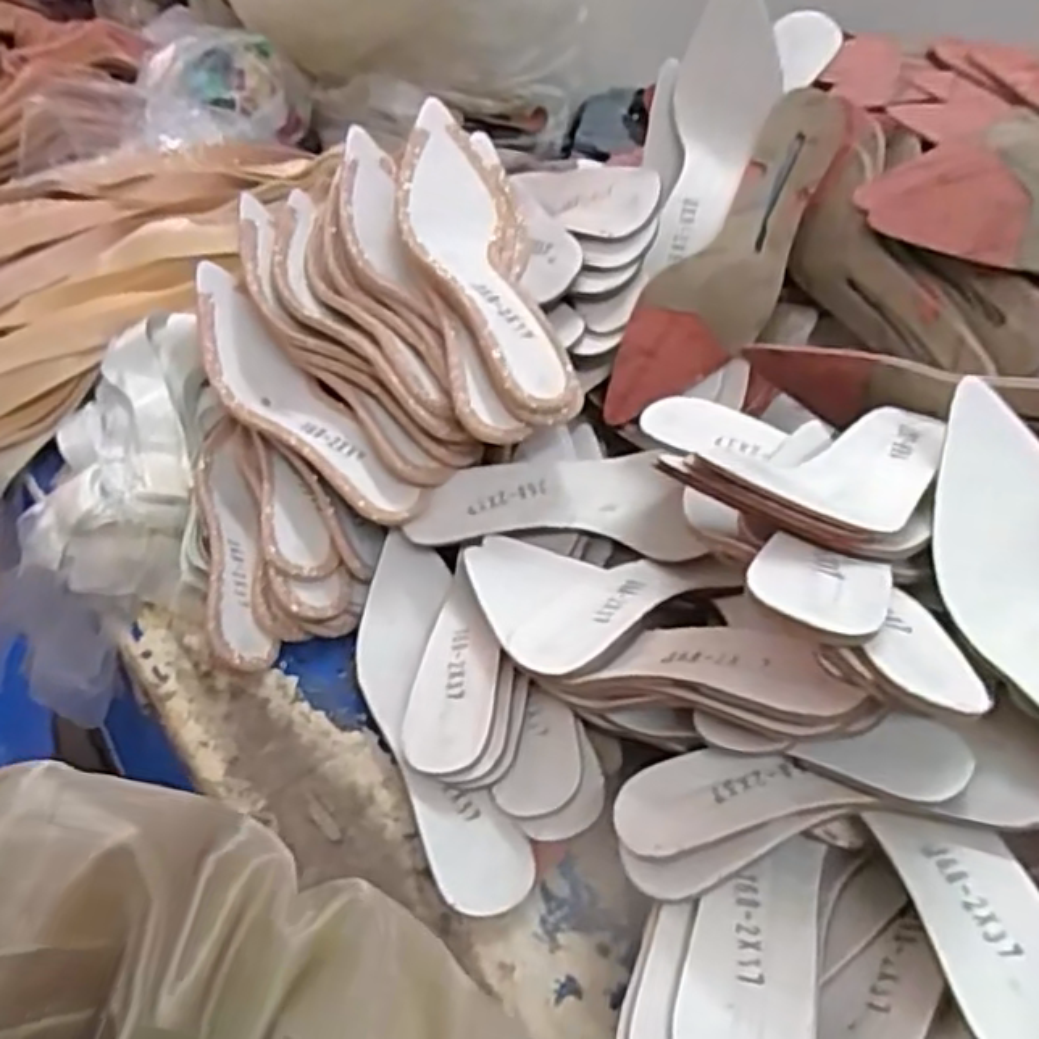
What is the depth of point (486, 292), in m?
0.56
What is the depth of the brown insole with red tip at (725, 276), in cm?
57.7
